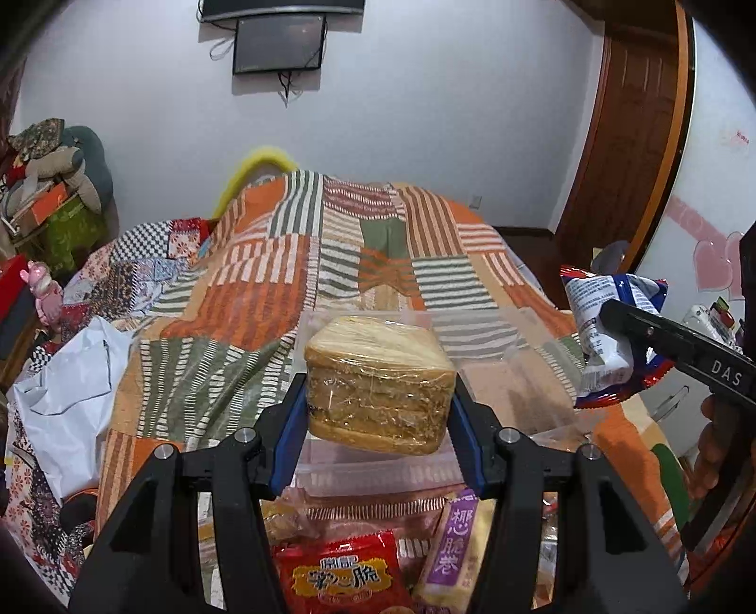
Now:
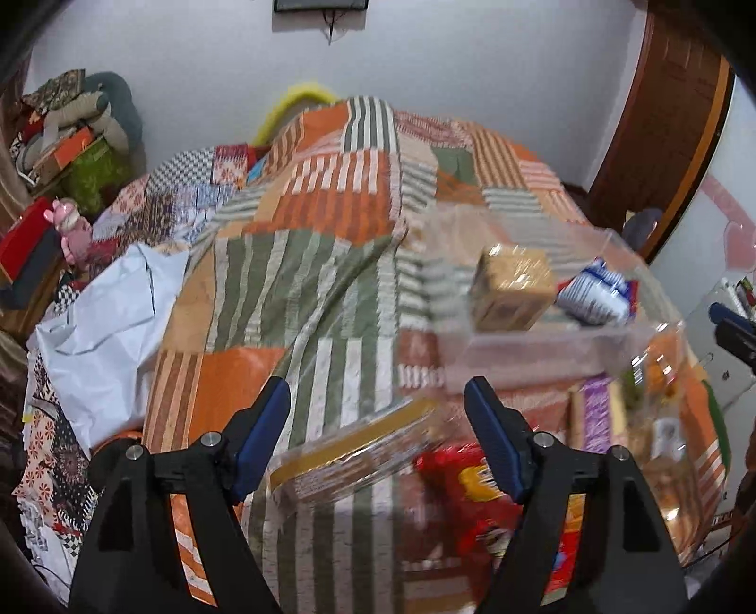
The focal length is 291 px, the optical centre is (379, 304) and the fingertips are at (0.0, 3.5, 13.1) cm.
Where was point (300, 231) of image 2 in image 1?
[202, 339]
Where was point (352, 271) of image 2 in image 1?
[237, 379]
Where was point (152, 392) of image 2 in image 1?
[102, 462]
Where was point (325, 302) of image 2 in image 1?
[213, 408]
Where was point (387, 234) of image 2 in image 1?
[282, 335]
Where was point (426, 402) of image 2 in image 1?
[272, 507]
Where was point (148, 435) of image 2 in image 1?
[100, 497]
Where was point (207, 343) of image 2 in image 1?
[138, 428]
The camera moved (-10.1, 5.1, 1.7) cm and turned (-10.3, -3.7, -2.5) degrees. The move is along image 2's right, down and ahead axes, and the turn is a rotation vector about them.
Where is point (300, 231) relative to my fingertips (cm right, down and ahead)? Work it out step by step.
Match in image 1: (202, 339)
Lens distortion: too large to triangulate
Estimated depth ≈ 27.6 cm
Right of the camera ≈ -7.8 cm
Down from the camera ≈ -7.4 cm
Offset = (right, down, depth) − fingertips = (-7.8, -7.4, 27.6) − (0.0, 3.5, 13.1) = (-7.8, -10.9, 14.5) cm
Between the fingers? no
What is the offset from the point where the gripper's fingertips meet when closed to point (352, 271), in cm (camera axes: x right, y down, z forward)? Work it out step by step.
Match in image 1: (237, 379)
Lens distortion: too large to triangulate
Estimated depth ≈ 25.7 cm
Right of the camera = (x − centre x) × depth ÷ focal length = (352 − 379) × 25.7 ÷ 291 = -2.4 cm
Down from the camera = (y − centre y) × depth ÷ focal length = (271 − 304) × 25.7 ÷ 291 = -2.9 cm
Offset = (right, down, depth) − fingertips = (-2.4, -2.9, 25.7) − (0.0, 3.5, 13.1) = (-2.4, -6.4, 12.6) cm
Between the fingers? no
